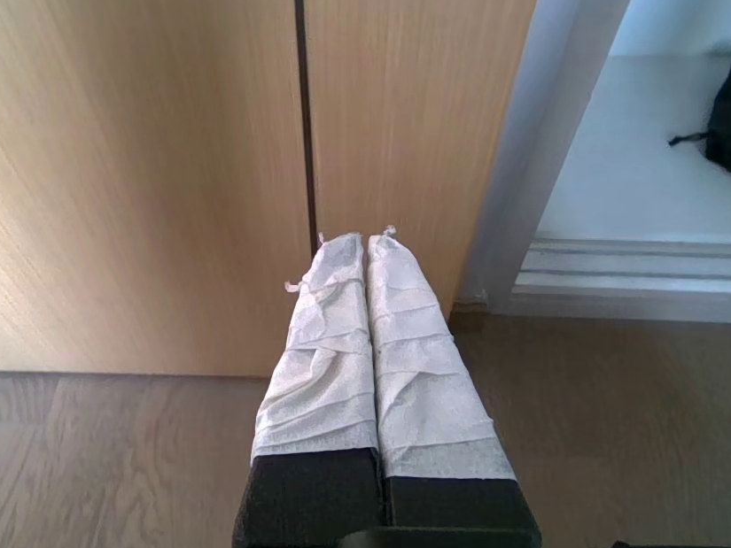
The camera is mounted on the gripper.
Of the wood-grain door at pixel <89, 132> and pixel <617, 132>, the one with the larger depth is pixel <617, 132>.
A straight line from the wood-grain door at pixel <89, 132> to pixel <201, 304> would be 26 centimetres long.
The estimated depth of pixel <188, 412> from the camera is 80 centimetres.
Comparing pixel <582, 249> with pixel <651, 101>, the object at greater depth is pixel <651, 101>.
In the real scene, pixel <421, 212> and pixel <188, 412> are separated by 47 centimetres, point to point.
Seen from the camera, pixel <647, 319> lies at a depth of 93 centimetres.
